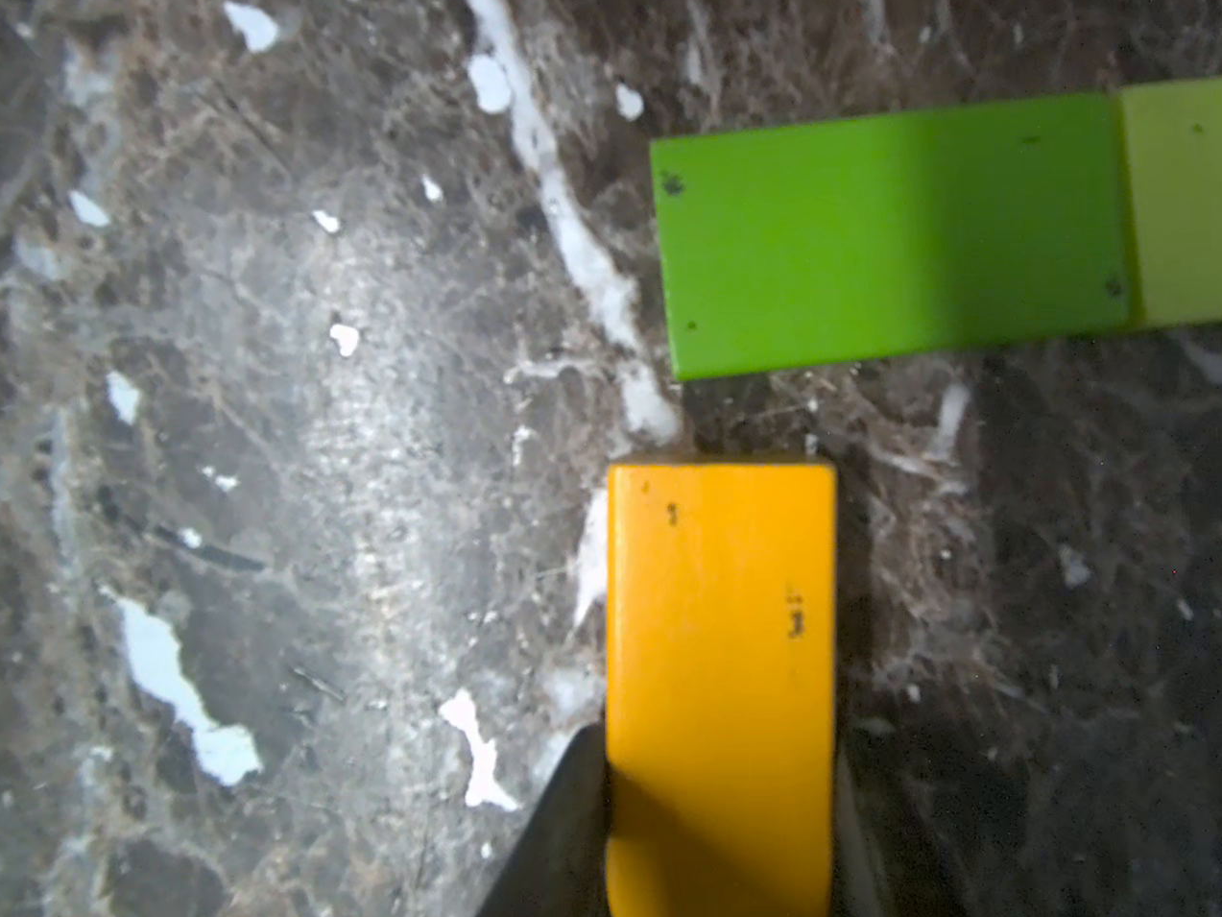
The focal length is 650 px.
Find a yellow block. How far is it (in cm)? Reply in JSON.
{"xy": [720, 596], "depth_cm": 8.2}
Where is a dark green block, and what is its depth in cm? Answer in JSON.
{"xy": [888, 236], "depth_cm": 8.4}
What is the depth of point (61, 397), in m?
0.095
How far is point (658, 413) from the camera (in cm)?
9.7
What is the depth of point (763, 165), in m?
0.083
